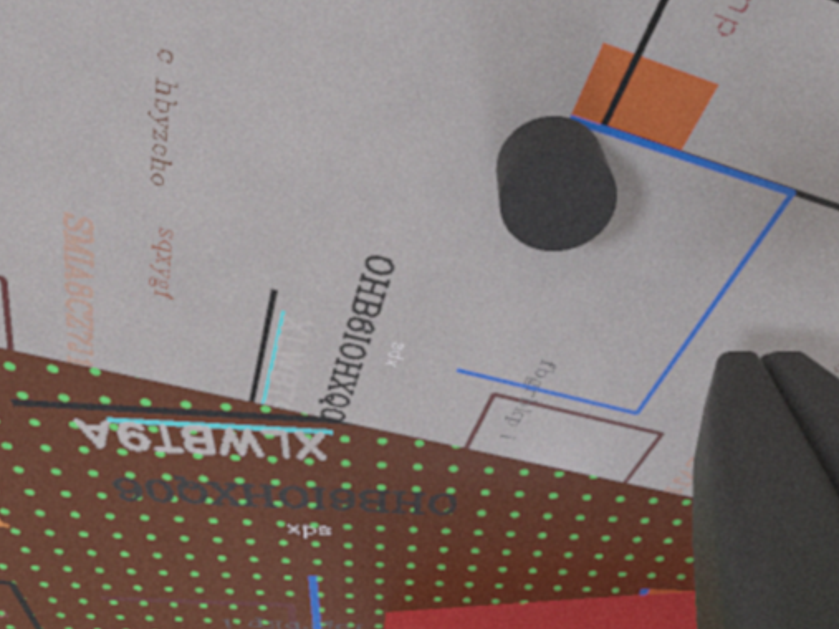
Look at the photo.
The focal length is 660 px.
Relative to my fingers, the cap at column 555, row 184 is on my left.
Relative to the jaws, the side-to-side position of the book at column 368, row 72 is 6.6 cm left.
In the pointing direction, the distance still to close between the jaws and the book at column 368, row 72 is 1.7 cm.
